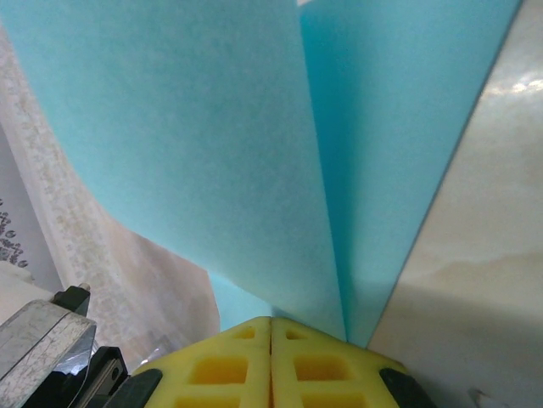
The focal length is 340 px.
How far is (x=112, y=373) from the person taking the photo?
177 millimetres

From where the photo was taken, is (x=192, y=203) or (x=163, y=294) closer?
(x=192, y=203)

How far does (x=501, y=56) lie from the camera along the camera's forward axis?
0.04 meters

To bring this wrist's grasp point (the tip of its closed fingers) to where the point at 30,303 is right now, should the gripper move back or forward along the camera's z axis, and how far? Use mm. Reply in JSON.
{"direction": "forward", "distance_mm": 20}

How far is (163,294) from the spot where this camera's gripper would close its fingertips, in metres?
0.09

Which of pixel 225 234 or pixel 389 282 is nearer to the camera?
pixel 389 282

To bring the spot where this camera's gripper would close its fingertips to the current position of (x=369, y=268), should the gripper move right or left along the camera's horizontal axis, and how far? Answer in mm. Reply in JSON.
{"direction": "right", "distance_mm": 18}

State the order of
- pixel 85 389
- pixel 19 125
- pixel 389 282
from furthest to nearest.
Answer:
pixel 19 125 → pixel 85 389 → pixel 389 282

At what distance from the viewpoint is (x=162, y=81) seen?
0.215ft

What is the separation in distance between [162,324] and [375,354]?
14.5cm

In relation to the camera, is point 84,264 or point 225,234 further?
point 84,264

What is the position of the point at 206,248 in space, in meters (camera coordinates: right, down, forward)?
(-0.017, 0.011, 0.088)

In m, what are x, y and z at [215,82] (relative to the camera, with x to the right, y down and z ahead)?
(-0.011, -0.023, 0.062)

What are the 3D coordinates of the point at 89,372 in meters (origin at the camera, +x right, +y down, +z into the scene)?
(-0.091, 0.082, 0.165)

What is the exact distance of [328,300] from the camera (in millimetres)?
76

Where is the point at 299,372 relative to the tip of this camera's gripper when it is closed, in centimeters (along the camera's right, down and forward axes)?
(0.5, -0.1, -2.4)

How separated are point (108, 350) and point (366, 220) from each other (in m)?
0.17

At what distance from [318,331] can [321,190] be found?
0.117 ft

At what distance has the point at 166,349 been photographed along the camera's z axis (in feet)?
0.64

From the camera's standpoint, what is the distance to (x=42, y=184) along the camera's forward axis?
1.205ft

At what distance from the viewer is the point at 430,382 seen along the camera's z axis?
61 mm

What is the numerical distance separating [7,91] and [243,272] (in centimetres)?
39.9

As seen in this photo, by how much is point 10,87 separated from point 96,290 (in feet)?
0.70

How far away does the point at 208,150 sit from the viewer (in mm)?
71

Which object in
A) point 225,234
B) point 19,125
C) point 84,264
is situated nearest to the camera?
point 225,234

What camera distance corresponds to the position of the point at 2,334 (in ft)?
0.34

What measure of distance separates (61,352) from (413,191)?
0.392ft
